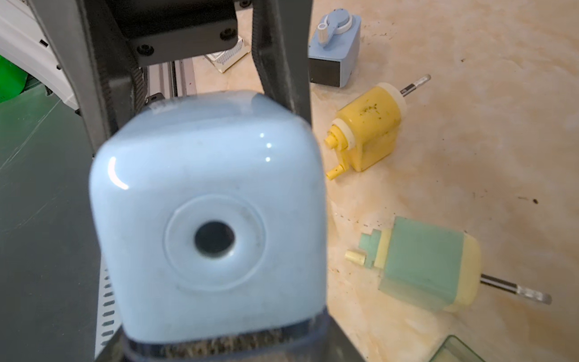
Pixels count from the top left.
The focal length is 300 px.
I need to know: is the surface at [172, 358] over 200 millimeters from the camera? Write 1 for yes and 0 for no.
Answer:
0
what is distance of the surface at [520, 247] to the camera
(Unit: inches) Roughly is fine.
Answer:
14 inches
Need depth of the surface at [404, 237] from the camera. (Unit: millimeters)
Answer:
285 millimeters
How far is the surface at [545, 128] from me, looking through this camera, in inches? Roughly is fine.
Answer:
16 inches
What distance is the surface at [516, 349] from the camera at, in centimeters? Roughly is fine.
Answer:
31 centimeters
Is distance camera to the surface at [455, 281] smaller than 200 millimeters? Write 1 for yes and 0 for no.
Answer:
0
